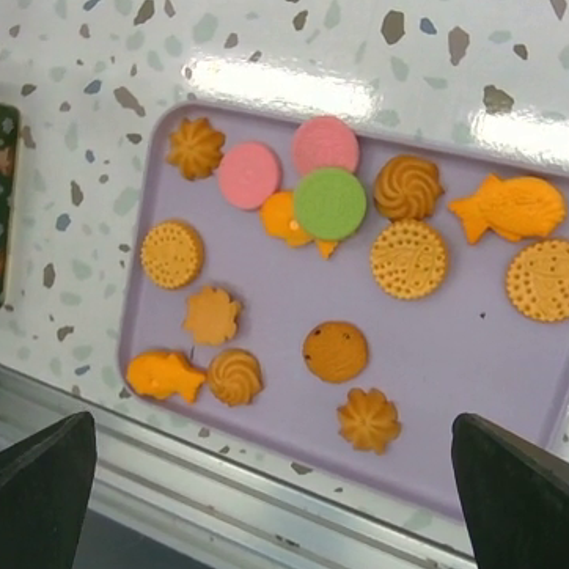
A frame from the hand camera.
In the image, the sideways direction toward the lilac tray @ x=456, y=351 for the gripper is right.
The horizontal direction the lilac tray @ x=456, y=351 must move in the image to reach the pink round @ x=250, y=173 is left.
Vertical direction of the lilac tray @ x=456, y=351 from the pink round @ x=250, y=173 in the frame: down
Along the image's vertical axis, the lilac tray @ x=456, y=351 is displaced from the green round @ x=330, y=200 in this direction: down.
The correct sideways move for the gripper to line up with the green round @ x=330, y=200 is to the right.
